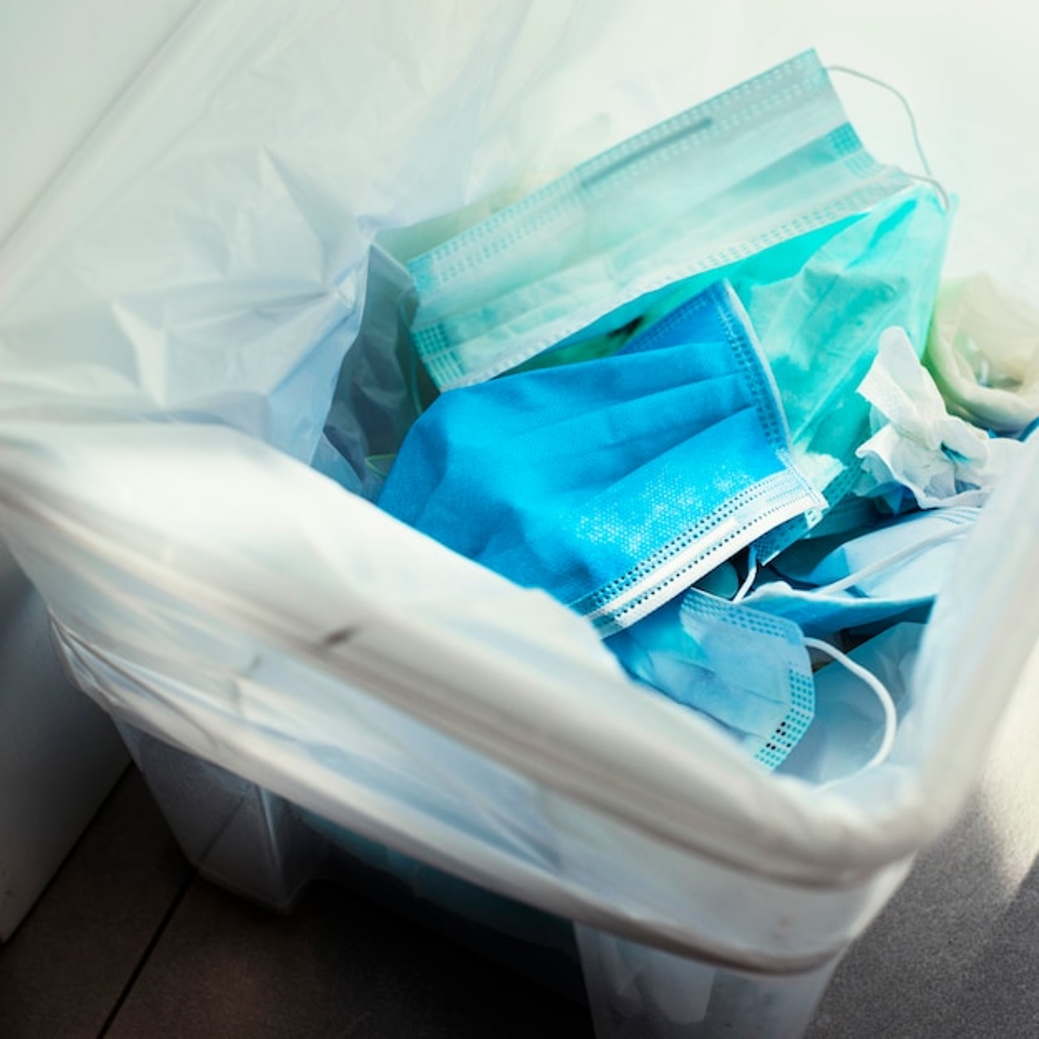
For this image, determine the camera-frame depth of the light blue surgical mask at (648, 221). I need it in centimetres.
About 67.8 centimetres.
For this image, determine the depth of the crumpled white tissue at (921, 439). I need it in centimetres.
About 64.1 centimetres.
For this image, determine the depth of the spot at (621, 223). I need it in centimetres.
About 68.0 centimetres.
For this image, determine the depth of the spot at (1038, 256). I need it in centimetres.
About 73.1 centimetres.
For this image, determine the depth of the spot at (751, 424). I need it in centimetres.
About 63.8 centimetres.
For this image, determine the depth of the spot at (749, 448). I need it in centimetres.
About 63.4 centimetres.
